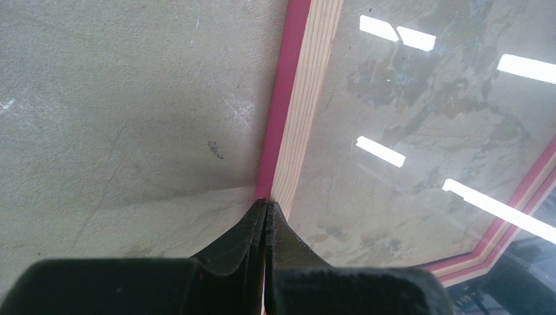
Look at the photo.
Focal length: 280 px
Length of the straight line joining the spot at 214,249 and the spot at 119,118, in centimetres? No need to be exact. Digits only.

7

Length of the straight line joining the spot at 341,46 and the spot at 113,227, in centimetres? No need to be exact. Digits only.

15

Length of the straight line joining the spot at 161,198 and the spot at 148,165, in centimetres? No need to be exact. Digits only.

2

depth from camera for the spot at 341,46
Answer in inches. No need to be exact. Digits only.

5

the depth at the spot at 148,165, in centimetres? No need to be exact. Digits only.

13

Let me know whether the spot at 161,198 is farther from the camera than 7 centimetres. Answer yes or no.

Yes

